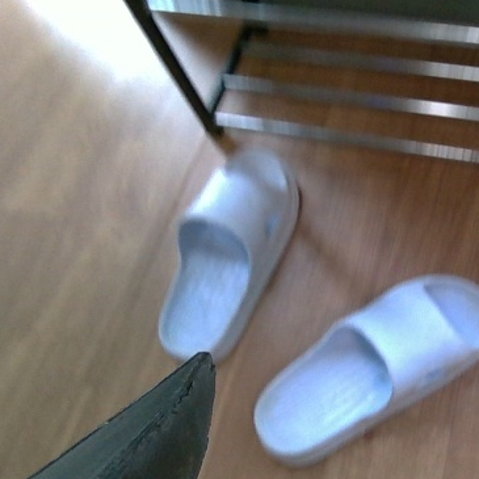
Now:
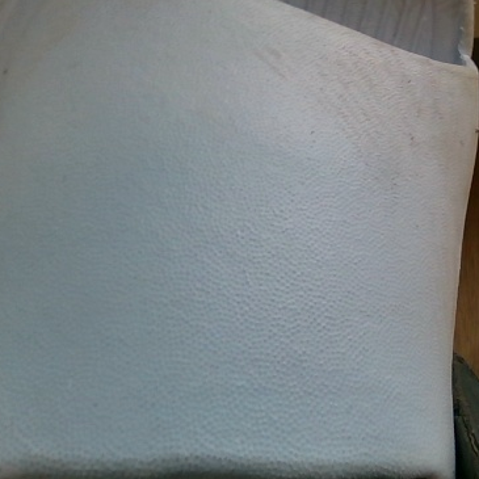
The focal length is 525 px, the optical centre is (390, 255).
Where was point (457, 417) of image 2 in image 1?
on the gripper
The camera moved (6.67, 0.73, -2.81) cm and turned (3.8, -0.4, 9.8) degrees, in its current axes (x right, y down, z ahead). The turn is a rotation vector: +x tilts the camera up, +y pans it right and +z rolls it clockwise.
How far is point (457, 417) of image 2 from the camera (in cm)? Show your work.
Match in image 1: it moves with the camera, so can't triangulate
Depth by eye ≈ 7.6 cm
